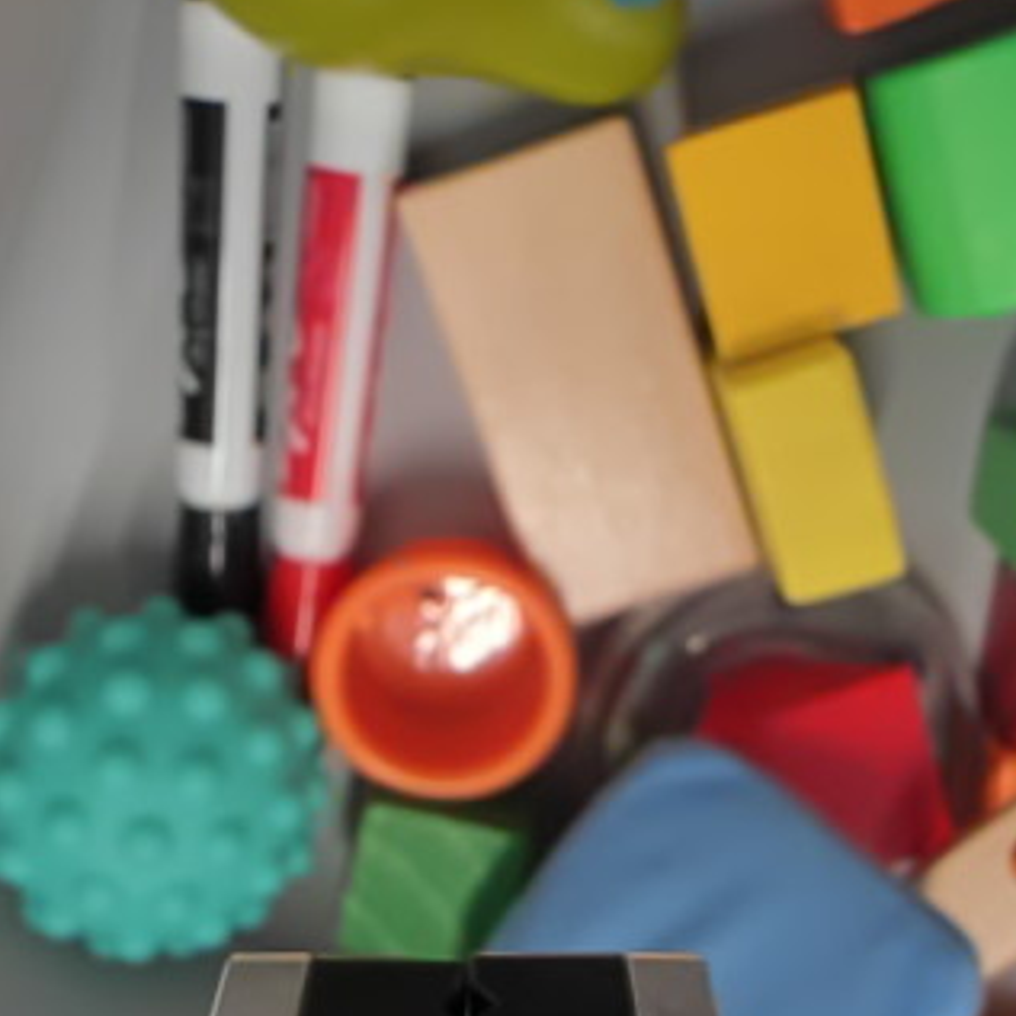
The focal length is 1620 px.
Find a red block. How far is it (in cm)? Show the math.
Pixel: (838, 729)
Edge pixels: (749, 664), (947, 801)
Apparent size = sqrt((947 - 749)^2 + (801 - 664)^2) = 241 px
True size: about 4.6 cm
Distance from the camera = focal length * true size / apparent size = 1620 * 4.6 / 241 = 30.9 cm
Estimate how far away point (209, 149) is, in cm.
29.7
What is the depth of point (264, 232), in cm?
30.6
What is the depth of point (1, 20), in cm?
25.9
